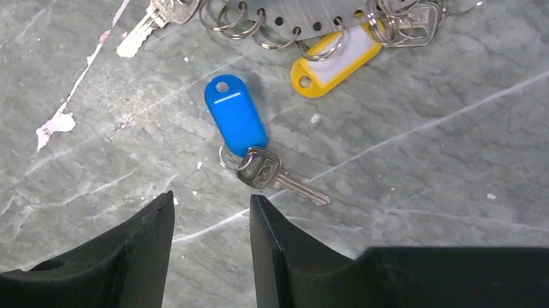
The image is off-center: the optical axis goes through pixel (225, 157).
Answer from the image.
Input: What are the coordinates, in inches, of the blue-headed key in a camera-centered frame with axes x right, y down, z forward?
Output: [0.0, -1.2, 6.9]
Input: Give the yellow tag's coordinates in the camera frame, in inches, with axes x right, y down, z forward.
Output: [1.8, -1.6, 6.9]
